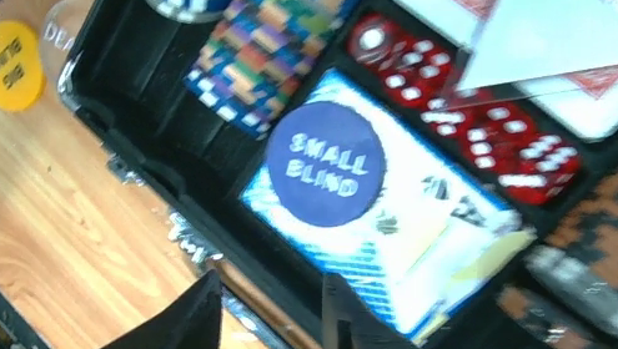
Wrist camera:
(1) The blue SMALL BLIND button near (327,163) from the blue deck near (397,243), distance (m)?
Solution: About 0.04m.
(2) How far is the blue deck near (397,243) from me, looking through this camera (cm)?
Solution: About 20cm.
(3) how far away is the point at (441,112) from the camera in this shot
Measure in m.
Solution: About 0.19m.
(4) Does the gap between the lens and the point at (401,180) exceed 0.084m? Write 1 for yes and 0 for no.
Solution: 1
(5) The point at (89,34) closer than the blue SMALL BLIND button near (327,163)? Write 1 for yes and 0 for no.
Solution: 0
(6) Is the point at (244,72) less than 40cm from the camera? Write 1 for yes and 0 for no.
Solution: 1
